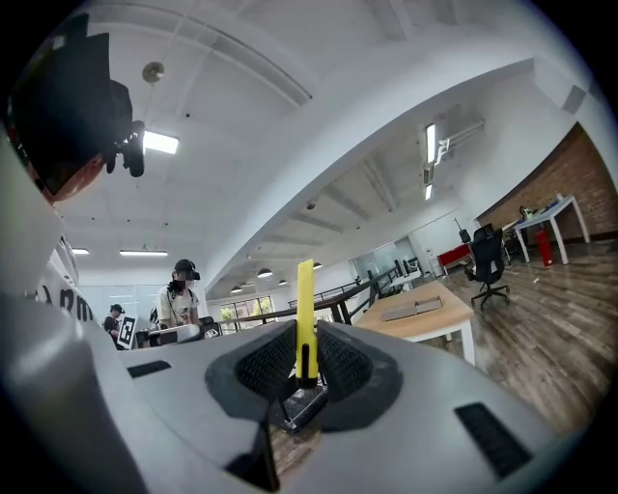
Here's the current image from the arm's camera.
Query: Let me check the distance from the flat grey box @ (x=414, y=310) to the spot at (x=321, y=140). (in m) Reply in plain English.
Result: distance from the flat grey box @ (x=414, y=310) to the spot at (x=321, y=140) is roughly 1.76 meters
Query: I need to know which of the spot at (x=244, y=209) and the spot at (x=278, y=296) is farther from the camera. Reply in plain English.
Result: Measured from the camera, the farther of the spot at (x=244, y=209) and the spot at (x=278, y=296) is the spot at (x=278, y=296).
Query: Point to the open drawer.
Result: I don't see any open drawer in this image.
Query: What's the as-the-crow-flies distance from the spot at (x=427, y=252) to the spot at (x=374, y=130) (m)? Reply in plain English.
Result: Straight-line distance, the spot at (x=427, y=252) to the spot at (x=374, y=130): 5.83 meters.
